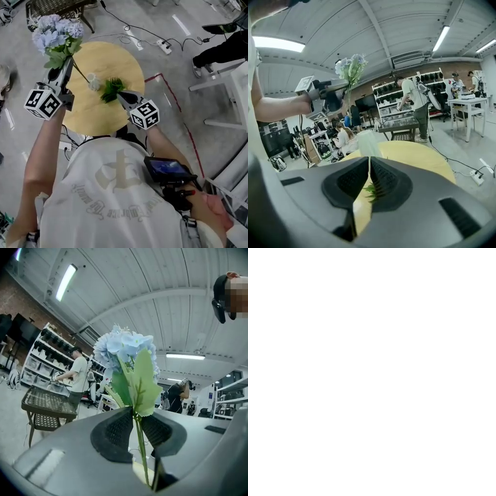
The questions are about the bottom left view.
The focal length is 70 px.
How far is the spot at pixel x=189, y=350 located from the spot at pixel x=85, y=334? In m, please. Digits only.
3.96
Order the spot at pixel x=152, y=312 and the spot at pixel x=185, y=363 by distance to the camera: which is closest?
spot at pixel x=152, y=312
Along the viewing direction, how far away is the spot at pixel x=189, y=350? In m, please. Digits only.
1.79
How far from the camera would you say the spot at pixel x=105, y=325 is? In m, please. Digits only.
2.32
Which one is deeper in the image, the spot at pixel x=114, y=311 or the spot at pixel x=85, y=334?
spot at pixel x=85, y=334
In this picture, how far from the camera is the spot at pixel x=105, y=332? In m, please. Digits only.
2.70
